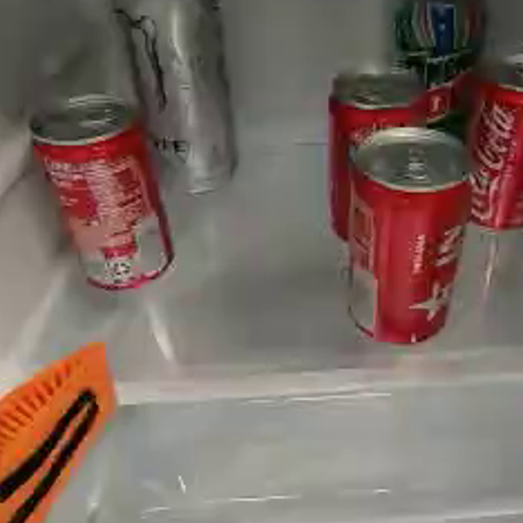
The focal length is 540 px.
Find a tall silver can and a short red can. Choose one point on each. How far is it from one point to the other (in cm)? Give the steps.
Tall silver can: pixel (179, 81), depth ≈ 34.3 cm
Short red can: pixel (103, 211), depth ≈ 28.4 cm
Difference across the image ≈ 9.0 cm
Depth difference = 34.3 - 28.4 = 5.9 cm
Total distance = sqrt(difference across the image^2 + depth difference^2) = sqrt(9.0^2 + 5.9^2) = 10.8 cm
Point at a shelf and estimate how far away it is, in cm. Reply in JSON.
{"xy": [260, 305], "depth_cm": 32.7}
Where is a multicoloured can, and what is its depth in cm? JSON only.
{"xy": [441, 30], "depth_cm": 37.8}
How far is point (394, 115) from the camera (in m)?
0.294
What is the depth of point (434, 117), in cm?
40.7
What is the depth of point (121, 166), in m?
0.277
